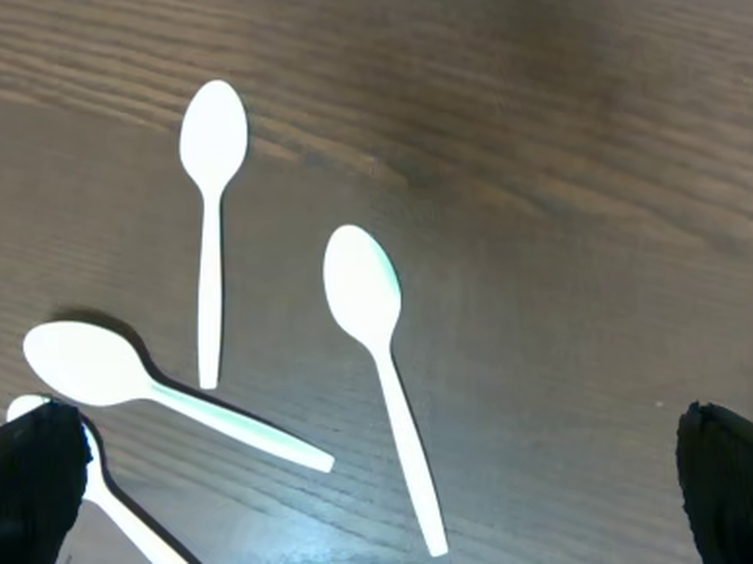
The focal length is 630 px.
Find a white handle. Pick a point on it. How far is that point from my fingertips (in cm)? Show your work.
Where the fingertips would meet: at (368, 438), depth ≈ 9.5 cm
White handle: at (234, 424), depth ≈ 32.3 cm
Ahead = object depth - fingertip depth = 32.3 - 9.5 = 22.8 cm
Right of the fingertips ≈ -7.1 cm
Down from the fingertips ≈ 7.4 cm
Total distance = √(ahead² + right² + down²) = √(22.8² + (-7.1)² + 7.4²) = 25.0 cm
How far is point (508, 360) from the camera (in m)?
0.322
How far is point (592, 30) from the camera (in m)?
0.354
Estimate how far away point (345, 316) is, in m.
0.330
